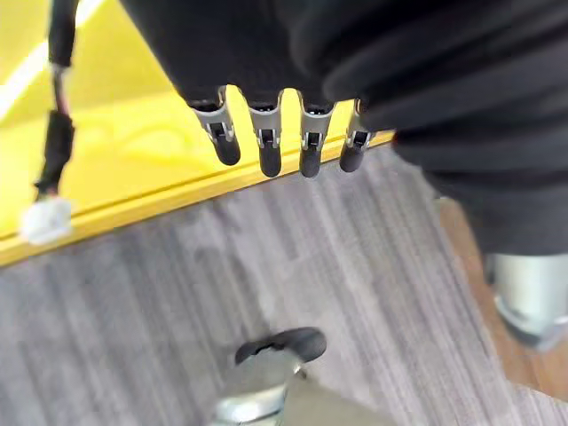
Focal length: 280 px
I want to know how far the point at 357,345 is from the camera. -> 61.4 cm
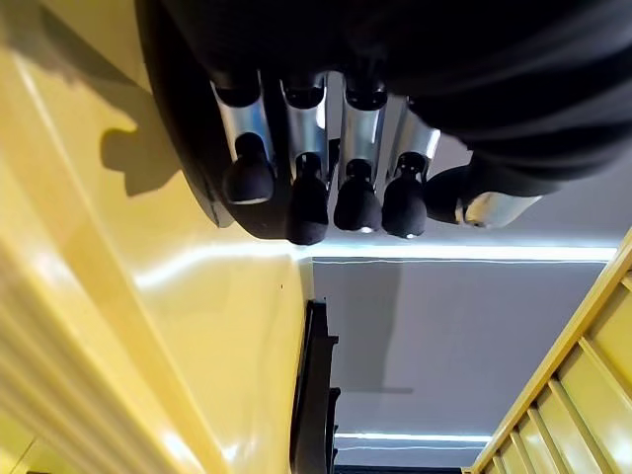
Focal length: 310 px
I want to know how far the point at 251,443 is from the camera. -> 22.0 cm
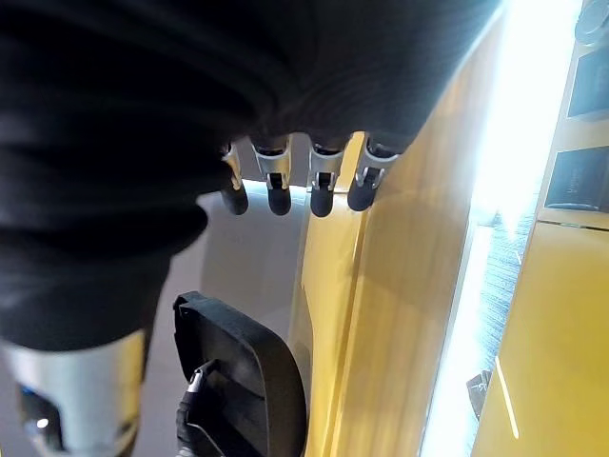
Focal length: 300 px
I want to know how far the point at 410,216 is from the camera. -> 20.5 cm
